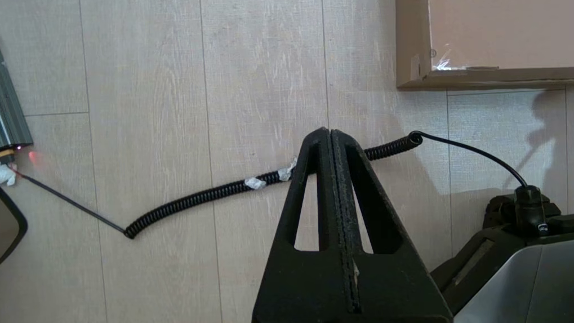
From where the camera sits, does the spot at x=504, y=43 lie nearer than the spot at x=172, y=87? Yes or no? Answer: yes
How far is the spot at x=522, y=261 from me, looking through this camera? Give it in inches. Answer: 14.7
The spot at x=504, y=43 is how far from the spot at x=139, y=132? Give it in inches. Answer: 22.4
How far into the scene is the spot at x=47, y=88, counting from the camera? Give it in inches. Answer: 24.8
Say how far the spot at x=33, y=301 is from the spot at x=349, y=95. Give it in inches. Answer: 26.8
